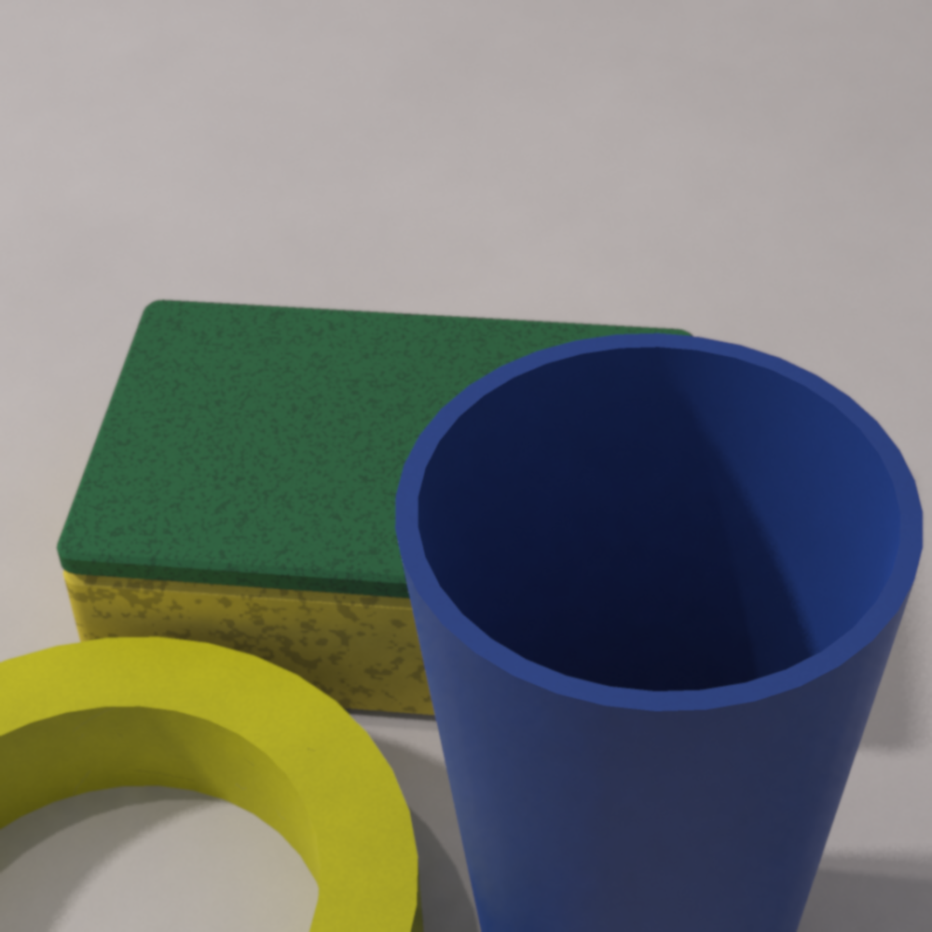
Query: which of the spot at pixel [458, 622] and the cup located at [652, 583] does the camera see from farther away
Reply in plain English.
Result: Between the cup located at [652, 583] and the spot at pixel [458, 622], the one that lies farther from the camera is the cup located at [652, 583].
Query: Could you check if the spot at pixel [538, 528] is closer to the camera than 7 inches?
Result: No
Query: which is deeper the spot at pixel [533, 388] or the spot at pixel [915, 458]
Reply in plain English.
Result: Between the spot at pixel [533, 388] and the spot at pixel [915, 458], the object deeper in the scene is the spot at pixel [915, 458].
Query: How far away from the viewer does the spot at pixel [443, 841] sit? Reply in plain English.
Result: The spot at pixel [443, 841] is at a depth of 14.4 inches.
